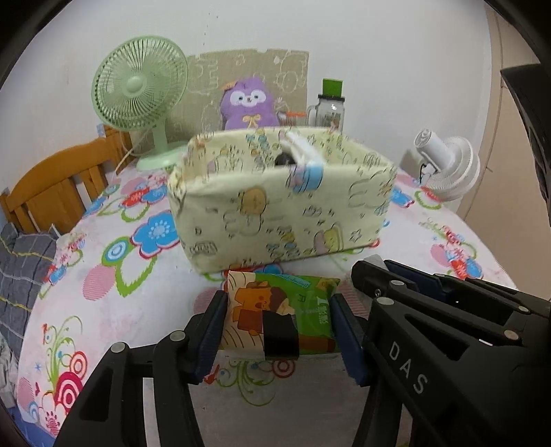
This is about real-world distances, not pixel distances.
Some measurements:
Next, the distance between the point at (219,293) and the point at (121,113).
430 mm.
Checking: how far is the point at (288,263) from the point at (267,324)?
110 mm.
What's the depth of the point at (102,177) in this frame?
535 mm.
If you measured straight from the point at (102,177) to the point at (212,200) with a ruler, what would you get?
688 mm.
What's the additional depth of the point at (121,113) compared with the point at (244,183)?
160 mm.
